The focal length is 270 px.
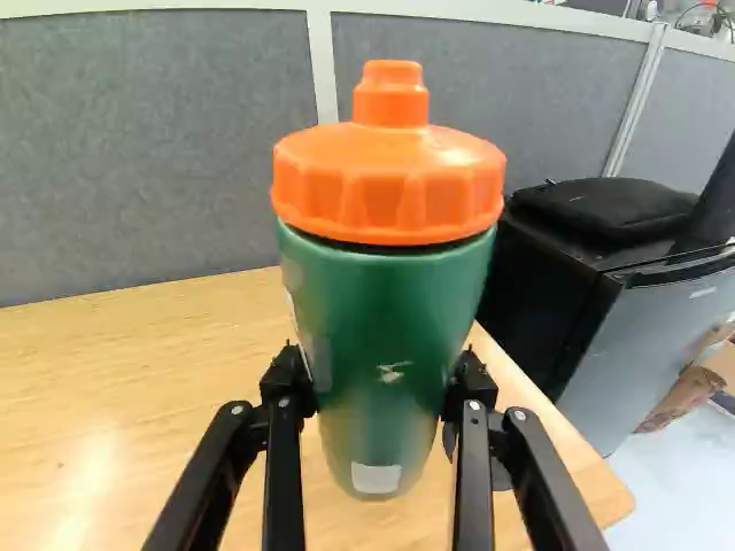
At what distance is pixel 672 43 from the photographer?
65.1 centimetres

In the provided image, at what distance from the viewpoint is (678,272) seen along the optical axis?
42.5 centimetres

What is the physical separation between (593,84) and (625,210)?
0.403m

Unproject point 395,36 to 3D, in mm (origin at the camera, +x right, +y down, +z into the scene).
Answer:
(33, -467, 501)

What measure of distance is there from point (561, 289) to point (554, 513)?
485 mm

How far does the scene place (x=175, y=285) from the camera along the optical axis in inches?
22.44

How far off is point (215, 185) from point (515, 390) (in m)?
0.634

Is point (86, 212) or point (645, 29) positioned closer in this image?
point (86, 212)

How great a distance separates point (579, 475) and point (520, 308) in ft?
1.225

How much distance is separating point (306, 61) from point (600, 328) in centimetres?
67.5

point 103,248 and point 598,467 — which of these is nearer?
point 598,467

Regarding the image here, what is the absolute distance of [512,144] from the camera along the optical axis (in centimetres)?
69.2

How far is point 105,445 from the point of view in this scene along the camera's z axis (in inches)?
11.59

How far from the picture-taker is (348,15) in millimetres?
467

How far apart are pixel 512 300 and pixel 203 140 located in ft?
2.304

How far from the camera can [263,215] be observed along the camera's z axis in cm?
60.5

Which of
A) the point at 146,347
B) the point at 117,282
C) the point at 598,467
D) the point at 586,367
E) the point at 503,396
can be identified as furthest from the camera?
the point at 117,282

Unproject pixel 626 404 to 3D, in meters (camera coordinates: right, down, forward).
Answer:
(0.620, 0.294, 0.671)

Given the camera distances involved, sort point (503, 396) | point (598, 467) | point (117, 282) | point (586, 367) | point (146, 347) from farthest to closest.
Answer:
point (117, 282), point (586, 367), point (146, 347), point (503, 396), point (598, 467)

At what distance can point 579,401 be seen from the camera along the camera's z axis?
0.558 metres

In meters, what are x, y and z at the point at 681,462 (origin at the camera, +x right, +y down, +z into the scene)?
(1.052, 0.607, 0.902)

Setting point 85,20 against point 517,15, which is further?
point 517,15

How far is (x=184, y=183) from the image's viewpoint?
52.4 cm
